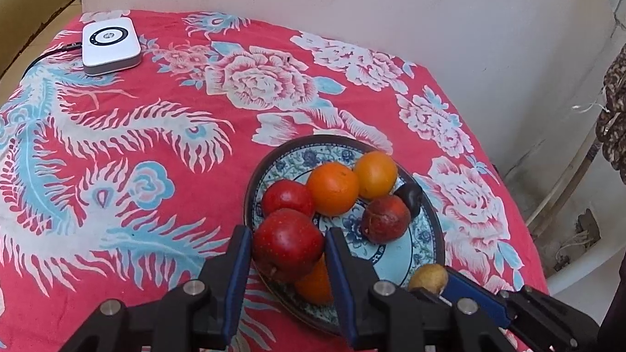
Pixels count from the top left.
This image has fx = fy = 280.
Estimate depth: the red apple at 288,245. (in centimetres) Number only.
11.5
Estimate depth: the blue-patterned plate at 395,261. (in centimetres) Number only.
17.6
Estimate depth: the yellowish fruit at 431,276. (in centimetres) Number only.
12.9
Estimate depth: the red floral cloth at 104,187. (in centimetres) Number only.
15.1
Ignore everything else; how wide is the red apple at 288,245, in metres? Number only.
0.030
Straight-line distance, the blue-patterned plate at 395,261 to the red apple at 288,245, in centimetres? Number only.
10.3
